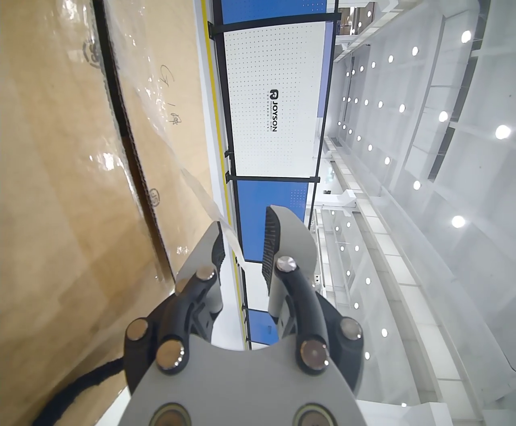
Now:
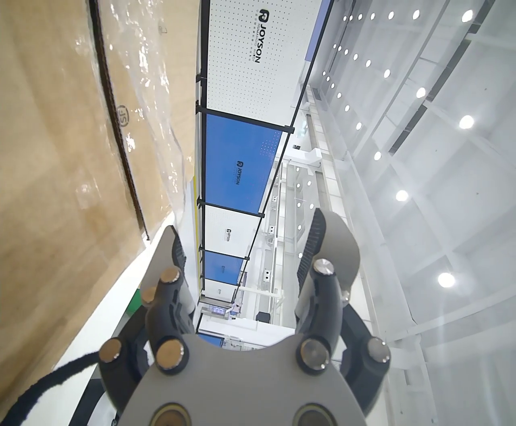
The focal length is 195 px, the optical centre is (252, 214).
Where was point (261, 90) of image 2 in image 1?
[282, 150]
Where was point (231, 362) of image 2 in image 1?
on the gripper
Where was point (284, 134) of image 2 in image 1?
[311, 184]
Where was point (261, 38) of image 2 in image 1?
[275, 112]
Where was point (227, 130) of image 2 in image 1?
[257, 190]
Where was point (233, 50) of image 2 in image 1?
[252, 125]
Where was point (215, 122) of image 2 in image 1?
[245, 186]
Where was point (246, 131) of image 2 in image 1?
[275, 188]
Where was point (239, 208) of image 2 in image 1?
hidden
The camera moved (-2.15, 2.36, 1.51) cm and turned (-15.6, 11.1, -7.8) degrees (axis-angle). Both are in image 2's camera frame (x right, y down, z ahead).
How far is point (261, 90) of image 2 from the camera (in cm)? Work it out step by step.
Match in image 1: (282, 150)
Lens distortion: too large to triangulate
Depth by eye ≈ 198.0 cm
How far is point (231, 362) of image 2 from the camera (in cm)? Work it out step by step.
Match in image 1: it moves with the camera, so can't triangulate
Depth by eye ≈ 5.6 cm
